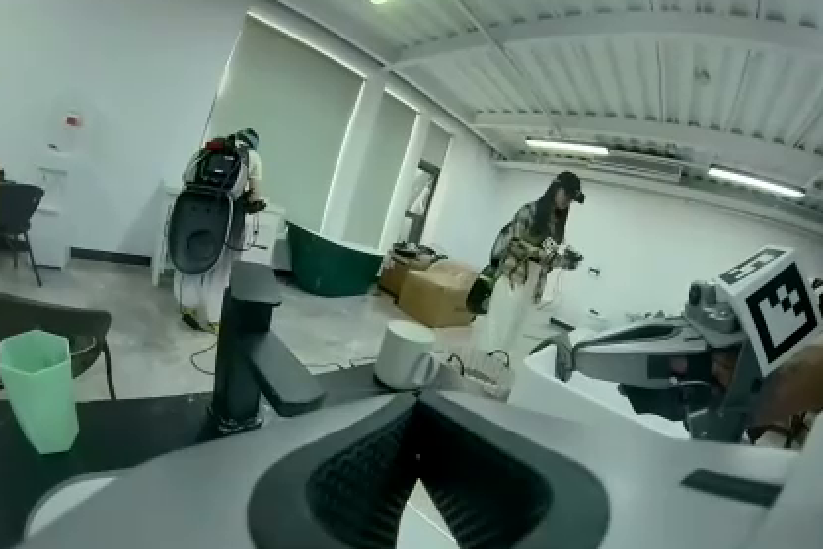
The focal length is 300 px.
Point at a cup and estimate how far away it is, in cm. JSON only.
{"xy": [407, 368], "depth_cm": 45.0}
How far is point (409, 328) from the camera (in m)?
0.49
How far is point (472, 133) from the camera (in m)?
4.81
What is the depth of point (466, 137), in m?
4.77
